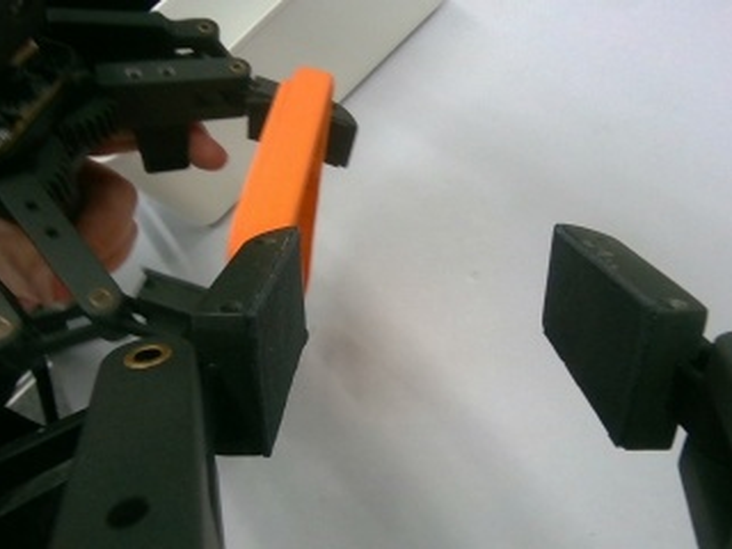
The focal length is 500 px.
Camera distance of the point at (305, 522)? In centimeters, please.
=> 26 centimeters
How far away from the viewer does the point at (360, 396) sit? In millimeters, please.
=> 275 millimeters
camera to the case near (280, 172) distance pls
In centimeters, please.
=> 13 centimeters
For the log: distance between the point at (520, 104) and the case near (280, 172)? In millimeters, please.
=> 242 millimeters
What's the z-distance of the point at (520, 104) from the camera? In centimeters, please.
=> 32 centimeters
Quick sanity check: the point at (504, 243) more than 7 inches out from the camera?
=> yes
